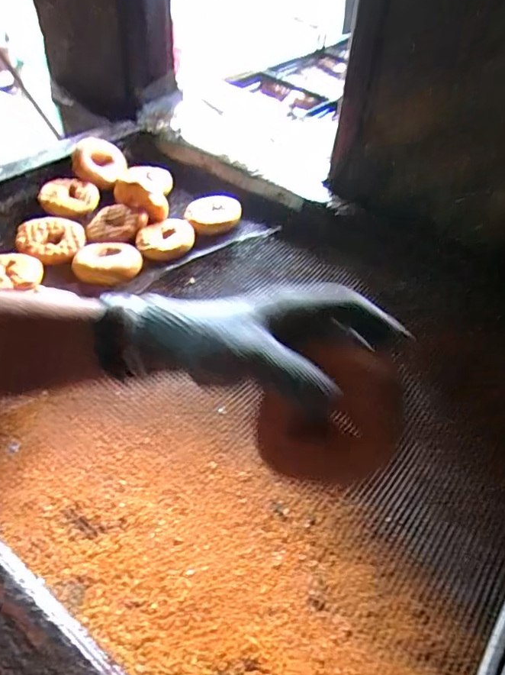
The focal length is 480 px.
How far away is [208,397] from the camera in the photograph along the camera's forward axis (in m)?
0.78

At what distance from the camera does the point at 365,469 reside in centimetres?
31.1

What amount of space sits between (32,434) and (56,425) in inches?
1.38

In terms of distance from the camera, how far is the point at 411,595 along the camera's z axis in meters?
0.62

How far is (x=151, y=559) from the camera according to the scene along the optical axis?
0.58m

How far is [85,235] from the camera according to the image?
0.87 m

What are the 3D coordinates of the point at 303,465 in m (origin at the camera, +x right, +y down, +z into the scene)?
(0.034, 0.085, 0.316)

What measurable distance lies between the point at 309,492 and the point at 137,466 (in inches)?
10.02

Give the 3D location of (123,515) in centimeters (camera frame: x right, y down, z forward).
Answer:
(-16.7, 22.9, 62.0)

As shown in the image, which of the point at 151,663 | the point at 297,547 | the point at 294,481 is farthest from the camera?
the point at 294,481

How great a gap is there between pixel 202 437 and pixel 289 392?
1.580 feet

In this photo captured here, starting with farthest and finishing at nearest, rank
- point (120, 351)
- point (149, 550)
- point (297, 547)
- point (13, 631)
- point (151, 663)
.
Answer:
point (297, 547) → point (149, 550) → point (151, 663) → point (13, 631) → point (120, 351)

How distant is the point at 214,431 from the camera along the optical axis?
760 millimetres

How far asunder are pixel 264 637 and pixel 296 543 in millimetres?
136

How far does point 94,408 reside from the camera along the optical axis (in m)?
0.75

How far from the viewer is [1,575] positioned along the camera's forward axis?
402 mm

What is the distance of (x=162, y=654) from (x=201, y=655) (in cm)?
4.2

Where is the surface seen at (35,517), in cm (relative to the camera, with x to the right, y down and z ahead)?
(-26.5, 22.0, 59.0)

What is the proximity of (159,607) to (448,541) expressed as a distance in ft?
1.29

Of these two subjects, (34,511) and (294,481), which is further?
(294,481)

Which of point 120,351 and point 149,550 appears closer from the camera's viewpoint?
point 120,351

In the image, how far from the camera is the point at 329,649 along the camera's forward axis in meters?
0.55

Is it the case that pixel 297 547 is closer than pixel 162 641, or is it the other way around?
pixel 162 641
